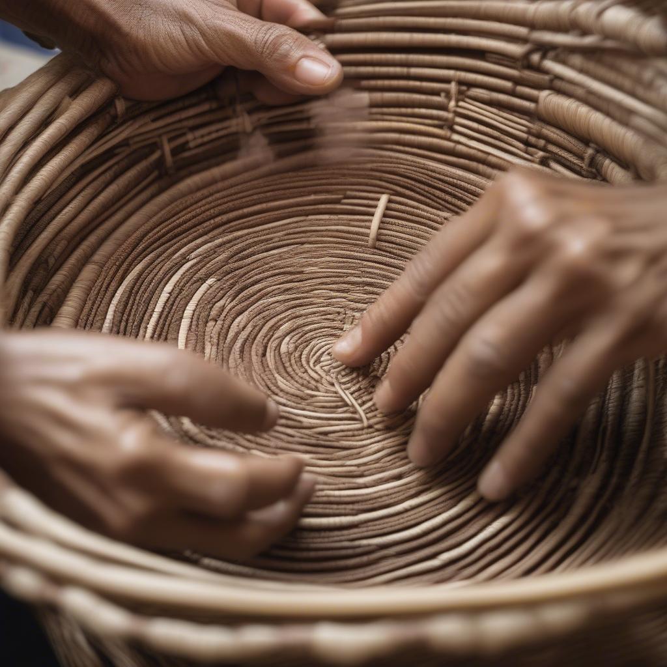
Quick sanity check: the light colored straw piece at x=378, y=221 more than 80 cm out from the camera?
No.

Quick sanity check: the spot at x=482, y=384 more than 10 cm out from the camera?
Yes.

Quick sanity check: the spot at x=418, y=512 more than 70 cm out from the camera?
No.

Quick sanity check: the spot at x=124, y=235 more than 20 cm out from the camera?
Yes.

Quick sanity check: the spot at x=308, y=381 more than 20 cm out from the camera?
Yes.

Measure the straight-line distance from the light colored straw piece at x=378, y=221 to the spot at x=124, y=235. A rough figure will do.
~10 cm.

